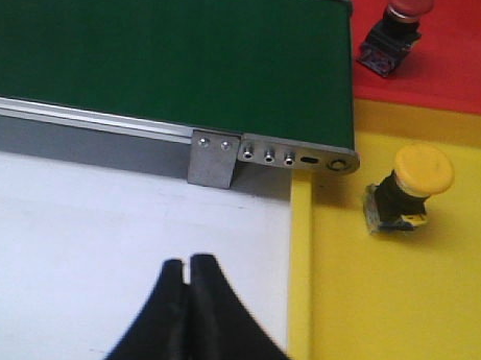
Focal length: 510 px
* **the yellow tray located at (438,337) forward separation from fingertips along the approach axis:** 184 mm
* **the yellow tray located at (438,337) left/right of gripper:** right
